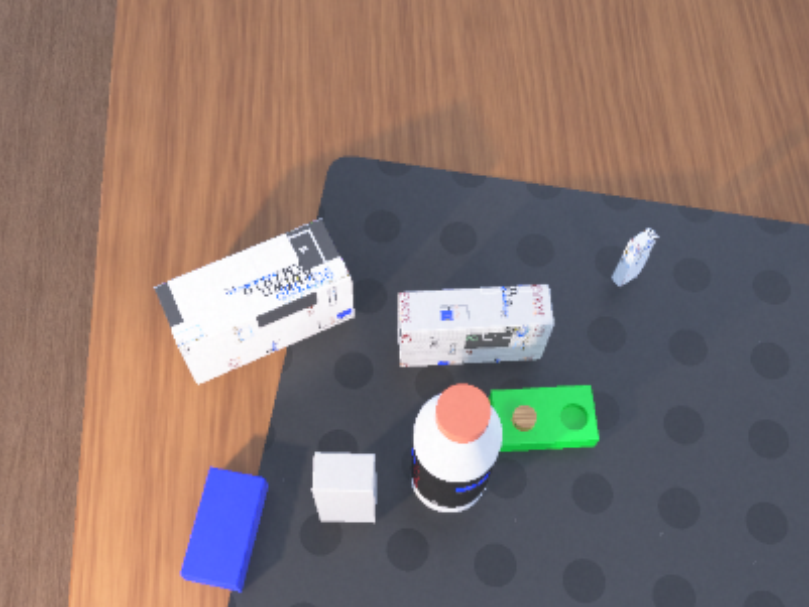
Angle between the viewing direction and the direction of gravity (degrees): 23°
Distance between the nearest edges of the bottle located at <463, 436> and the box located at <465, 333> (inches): 2 inches
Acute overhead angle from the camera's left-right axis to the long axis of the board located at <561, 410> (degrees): 4°
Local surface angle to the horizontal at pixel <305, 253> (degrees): 0°
